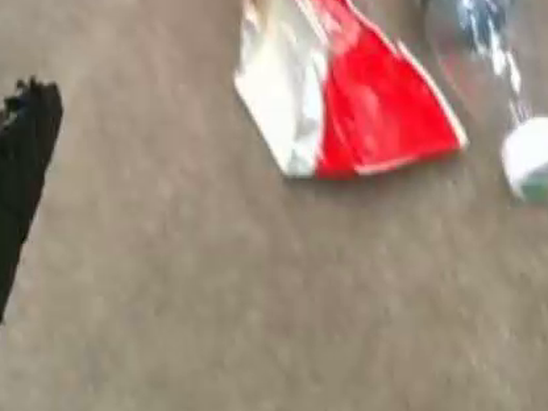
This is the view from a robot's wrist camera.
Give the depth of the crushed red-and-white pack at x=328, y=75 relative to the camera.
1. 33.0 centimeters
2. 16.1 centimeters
1
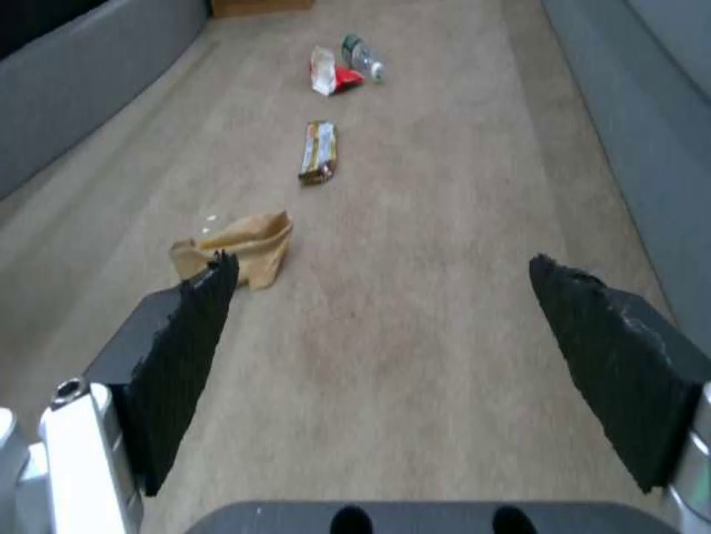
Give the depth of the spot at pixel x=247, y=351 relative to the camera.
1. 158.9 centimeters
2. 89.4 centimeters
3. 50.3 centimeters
3
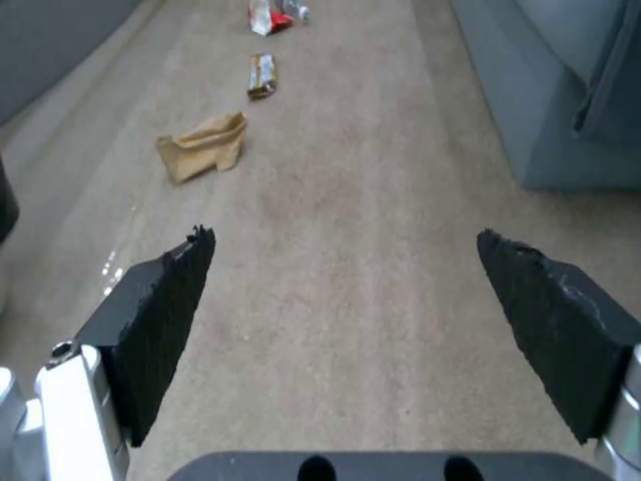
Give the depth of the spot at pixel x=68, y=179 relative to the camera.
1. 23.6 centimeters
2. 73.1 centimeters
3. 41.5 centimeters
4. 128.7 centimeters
2
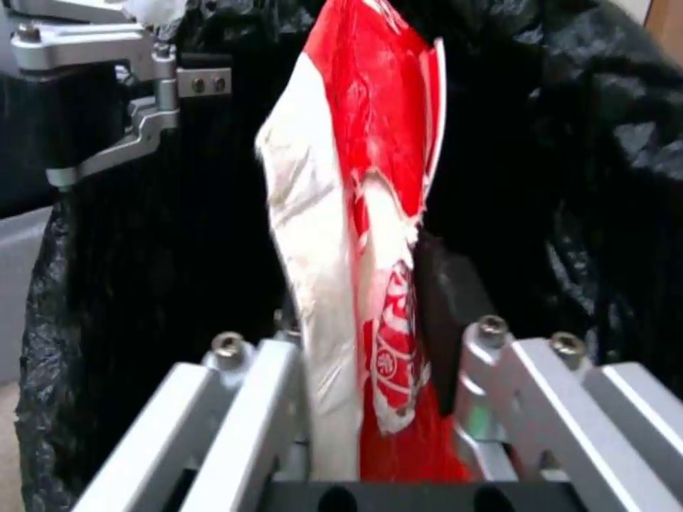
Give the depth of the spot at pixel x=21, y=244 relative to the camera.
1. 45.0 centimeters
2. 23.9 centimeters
1
